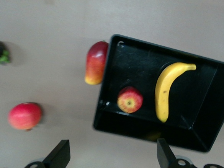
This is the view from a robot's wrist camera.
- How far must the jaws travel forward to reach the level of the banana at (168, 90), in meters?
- 0.256 meters
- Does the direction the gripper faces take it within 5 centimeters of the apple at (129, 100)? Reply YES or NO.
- YES
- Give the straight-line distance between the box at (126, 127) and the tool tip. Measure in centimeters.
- 26.0 centimeters
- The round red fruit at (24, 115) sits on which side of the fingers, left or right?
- left
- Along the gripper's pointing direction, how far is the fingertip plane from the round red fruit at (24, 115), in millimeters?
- 243 millimeters
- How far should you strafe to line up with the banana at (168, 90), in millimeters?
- right 135 millimeters
